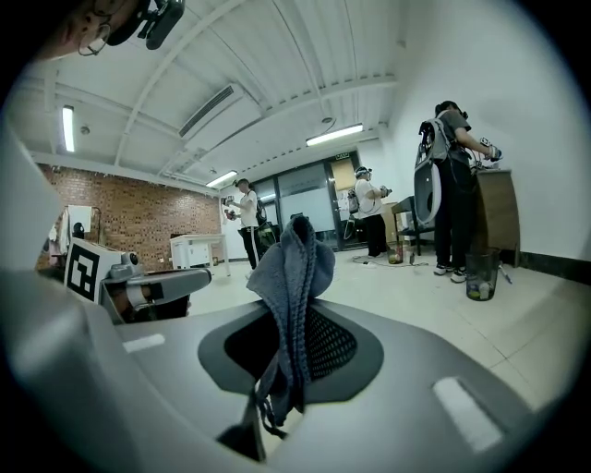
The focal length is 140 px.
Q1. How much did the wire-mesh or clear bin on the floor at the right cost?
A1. The photo can't show what the bin cost.

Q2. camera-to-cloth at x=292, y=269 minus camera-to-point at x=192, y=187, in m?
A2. roughly -3.53 m

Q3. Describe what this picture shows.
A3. A fisheye view from a grey gripper holding a dark blue-grey cloth, with several people wearing headgear and backpacks working in a bright room behind it.

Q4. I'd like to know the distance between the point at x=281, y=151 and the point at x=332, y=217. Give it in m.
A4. roughly 2.23 m

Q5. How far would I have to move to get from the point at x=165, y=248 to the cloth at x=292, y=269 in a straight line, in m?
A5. roughly 4.32 m

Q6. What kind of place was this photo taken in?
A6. It was taken indoors, in a white-ceilinged room with a pale tiled floor and a brick-patterned wall.

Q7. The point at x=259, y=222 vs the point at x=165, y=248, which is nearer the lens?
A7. the point at x=259, y=222

